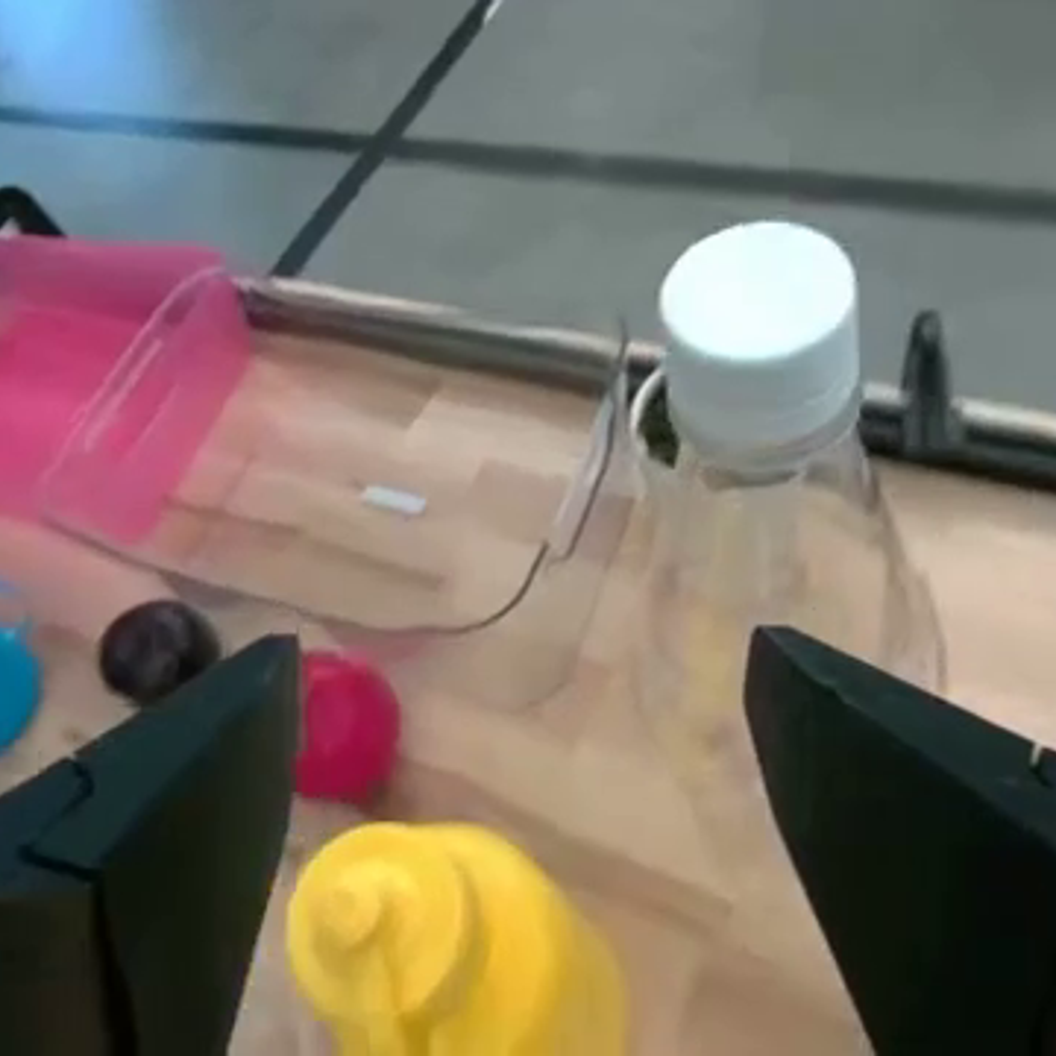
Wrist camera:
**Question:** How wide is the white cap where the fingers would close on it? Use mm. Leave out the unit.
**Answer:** 27

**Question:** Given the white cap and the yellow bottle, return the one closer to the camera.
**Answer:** white cap

